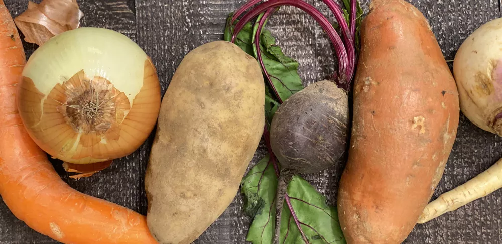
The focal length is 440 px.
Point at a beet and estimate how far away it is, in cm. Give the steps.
Location: (311, 128)
Edge pixels: (290, 167), (335, 84)
Size in the image = sqrt((335 - 290)^2 + (167 - 84)^2) = 94 px
True size ≈ 5.7 cm
Distance = focal length * true size / size in the image = 440 * 5.7 / 94 = 26.7 cm
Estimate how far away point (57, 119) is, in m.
0.246
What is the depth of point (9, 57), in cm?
27.9
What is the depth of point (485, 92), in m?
0.265
